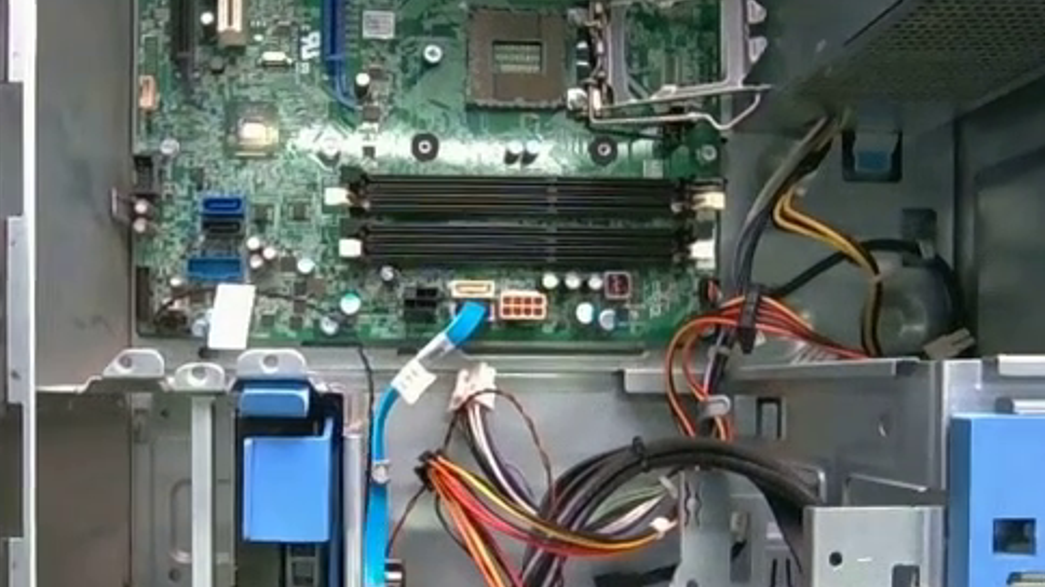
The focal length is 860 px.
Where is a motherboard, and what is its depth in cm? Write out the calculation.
Position in the image: (402, 61)
Edges: (134, 100), (699, 108)
Size in pixels = √((699 - 134)² + (108 - 100)²) = 565 px
Actual size ≈ 23.3 cm
Depth = focal length × actual size / size in pixels = 860 × 23.3 / 565 = 35.5 cm
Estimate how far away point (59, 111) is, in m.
0.281
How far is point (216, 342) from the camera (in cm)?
29.2
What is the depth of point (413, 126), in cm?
35.6
